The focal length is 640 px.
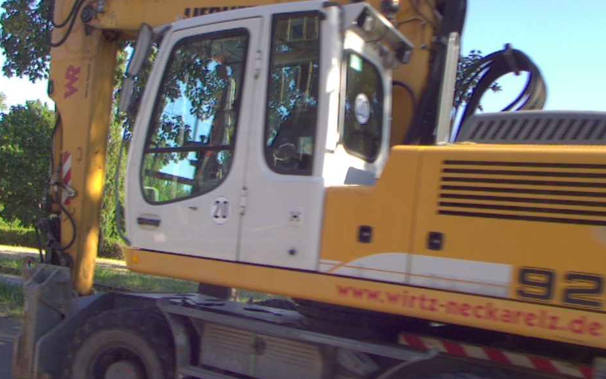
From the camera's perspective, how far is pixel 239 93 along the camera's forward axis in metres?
4.42

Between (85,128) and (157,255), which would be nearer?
(157,255)

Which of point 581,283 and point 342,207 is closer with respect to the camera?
point 581,283

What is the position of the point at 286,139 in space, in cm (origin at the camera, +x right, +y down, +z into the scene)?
(-12, -32, 448)

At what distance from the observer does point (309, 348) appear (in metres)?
4.08

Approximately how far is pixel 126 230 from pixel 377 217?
210 cm

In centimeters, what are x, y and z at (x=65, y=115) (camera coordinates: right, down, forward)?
(-275, -81, 744)

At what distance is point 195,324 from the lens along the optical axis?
4.41 metres

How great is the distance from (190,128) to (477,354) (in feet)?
8.34

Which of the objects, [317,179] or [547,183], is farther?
[317,179]

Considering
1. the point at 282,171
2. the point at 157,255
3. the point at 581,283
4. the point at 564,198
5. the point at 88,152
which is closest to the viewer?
the point at 581,283

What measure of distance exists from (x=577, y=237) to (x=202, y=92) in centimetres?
273

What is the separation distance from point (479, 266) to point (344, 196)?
0.92m

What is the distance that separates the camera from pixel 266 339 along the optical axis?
4.25m

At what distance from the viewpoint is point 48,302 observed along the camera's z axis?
527cm

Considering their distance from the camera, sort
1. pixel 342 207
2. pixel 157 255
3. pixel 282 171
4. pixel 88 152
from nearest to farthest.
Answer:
pixel 342 207 < pixel 282 171 < pixel 157 255 < pixel 88 152

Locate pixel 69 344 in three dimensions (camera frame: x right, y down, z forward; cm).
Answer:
(-204, 129, 539)

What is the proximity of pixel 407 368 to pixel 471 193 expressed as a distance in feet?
3.54

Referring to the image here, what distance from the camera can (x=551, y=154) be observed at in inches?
138

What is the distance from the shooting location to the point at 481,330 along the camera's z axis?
356 centimetres

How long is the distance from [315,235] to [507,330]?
4.30 ft

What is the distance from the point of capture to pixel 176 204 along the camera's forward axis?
4.71m

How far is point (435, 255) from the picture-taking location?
3.70 m
